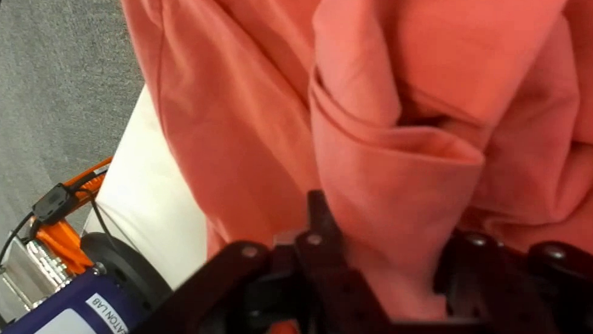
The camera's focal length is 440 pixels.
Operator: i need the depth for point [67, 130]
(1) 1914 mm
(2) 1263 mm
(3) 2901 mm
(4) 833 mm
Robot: (1) 1914 mm
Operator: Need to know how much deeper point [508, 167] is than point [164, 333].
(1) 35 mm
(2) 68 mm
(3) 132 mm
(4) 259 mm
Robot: (2) 68 mm
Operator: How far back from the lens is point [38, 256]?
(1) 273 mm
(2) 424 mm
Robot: (2) 424 mm
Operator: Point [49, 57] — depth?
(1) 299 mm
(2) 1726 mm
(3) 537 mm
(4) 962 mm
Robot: (2) 1726 mm
